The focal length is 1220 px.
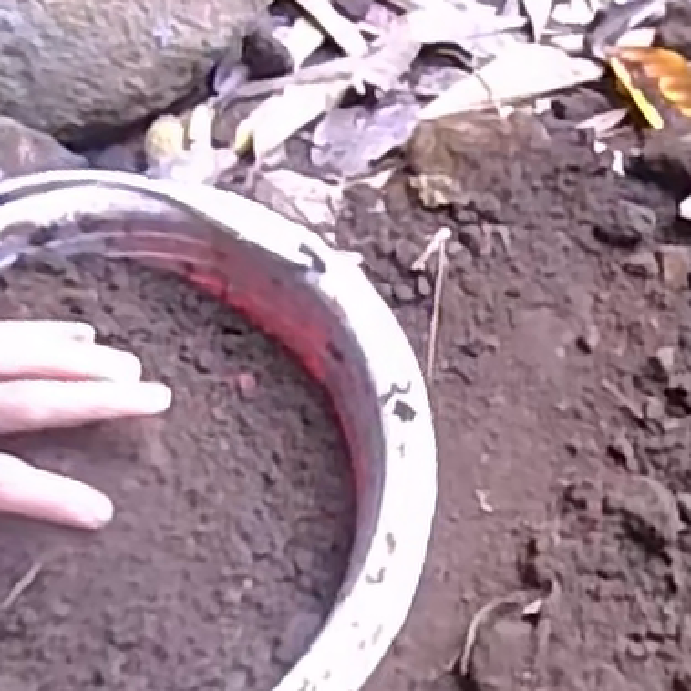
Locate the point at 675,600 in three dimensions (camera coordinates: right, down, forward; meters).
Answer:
(0.160, 0.121, 0.603)

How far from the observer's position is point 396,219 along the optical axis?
71.0 centimetres

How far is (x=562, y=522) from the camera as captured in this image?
621 millimetres

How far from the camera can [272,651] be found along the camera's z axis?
50.4 centimetres

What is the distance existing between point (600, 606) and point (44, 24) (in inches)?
16.76

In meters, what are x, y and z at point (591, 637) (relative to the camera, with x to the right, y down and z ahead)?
(0.118, 0.136, 0.598)

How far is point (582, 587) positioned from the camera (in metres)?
0.597

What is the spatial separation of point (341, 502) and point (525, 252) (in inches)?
9.13

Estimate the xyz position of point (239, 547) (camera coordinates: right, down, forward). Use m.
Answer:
(-0.041, 0.078, 0.509)

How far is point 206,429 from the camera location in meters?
0.528

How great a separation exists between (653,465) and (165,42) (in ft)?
1.171

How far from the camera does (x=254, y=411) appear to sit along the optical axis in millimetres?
544

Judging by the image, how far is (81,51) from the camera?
2.252ft

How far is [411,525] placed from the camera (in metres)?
0.472

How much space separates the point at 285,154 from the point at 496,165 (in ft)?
0.440

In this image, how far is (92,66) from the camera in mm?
690

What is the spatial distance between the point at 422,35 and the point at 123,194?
0.312m
